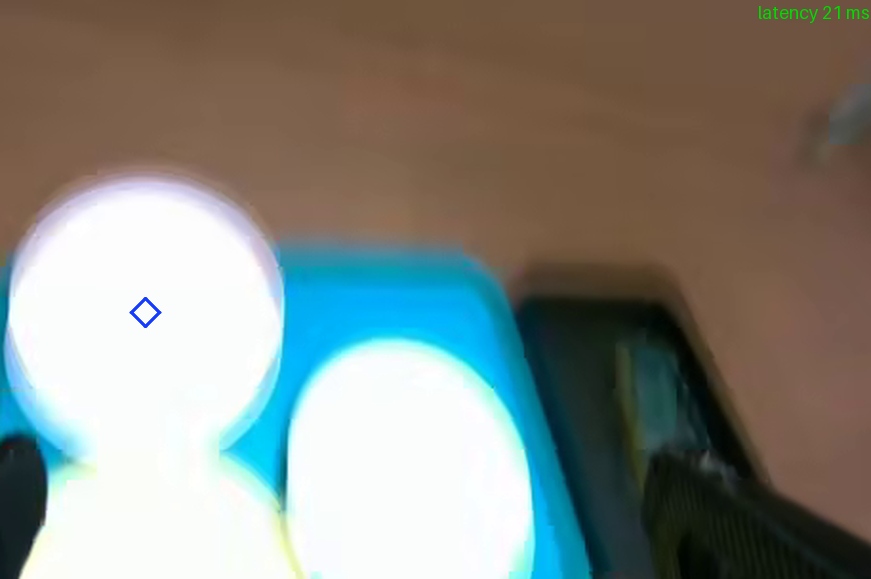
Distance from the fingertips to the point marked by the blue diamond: 394 mm.
